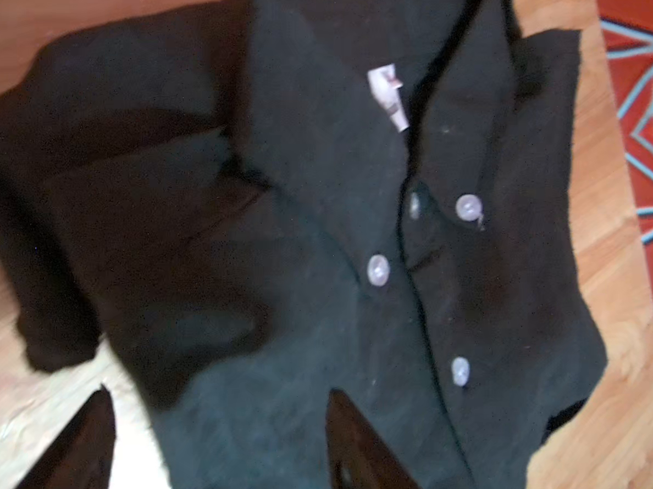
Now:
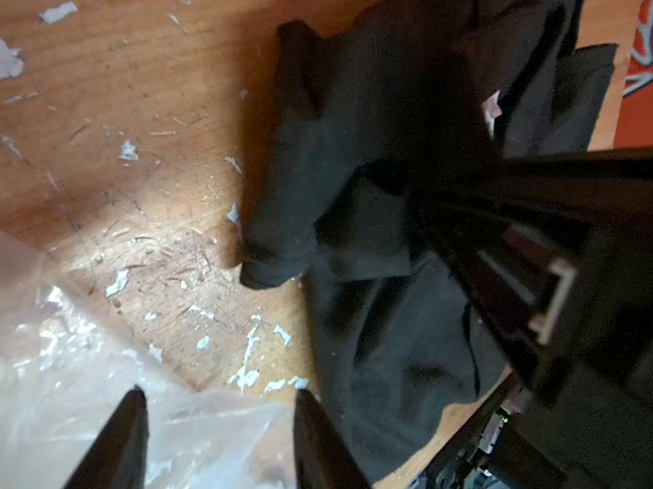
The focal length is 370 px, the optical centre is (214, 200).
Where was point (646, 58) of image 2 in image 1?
out of view
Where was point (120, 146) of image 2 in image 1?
out of view
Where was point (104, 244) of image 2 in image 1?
out of view
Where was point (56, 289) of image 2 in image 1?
out of view
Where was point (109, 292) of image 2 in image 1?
out of view
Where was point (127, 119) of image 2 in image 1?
out of view
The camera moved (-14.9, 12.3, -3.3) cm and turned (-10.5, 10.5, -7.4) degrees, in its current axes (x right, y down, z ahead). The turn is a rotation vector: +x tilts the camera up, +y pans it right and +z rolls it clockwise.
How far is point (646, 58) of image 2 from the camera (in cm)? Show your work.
Match in image 1: out of view, so can't triangulate
Estimated depth ≈ 41.9 cm
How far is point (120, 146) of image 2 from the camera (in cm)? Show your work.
Match in image 1: out of view, so can't triangulate
Estimated depth ≈ 12.3 cm
